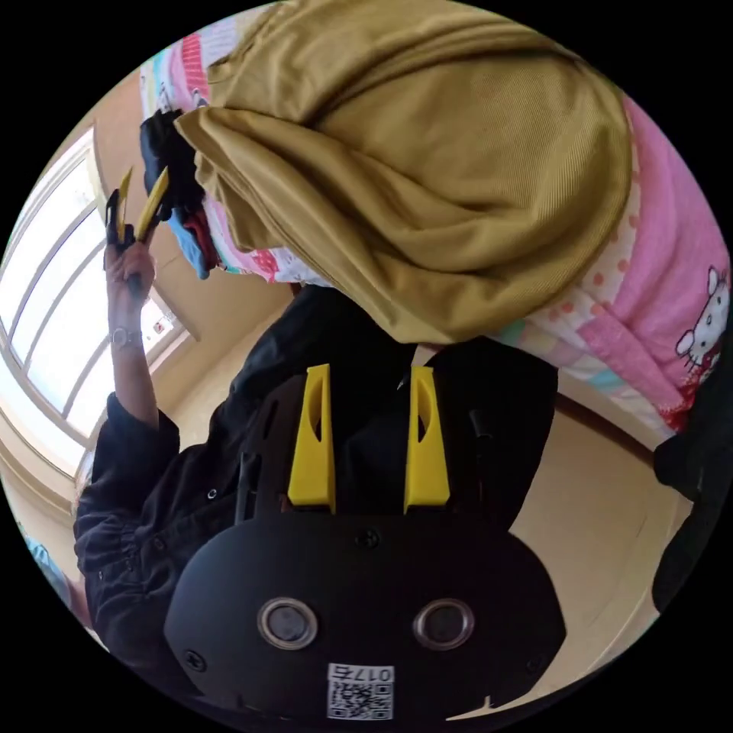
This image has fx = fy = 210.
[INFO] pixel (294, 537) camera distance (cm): 4.3
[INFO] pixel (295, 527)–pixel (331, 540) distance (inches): 0.4
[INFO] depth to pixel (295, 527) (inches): 1.8
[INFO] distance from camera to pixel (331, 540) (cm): 4.3
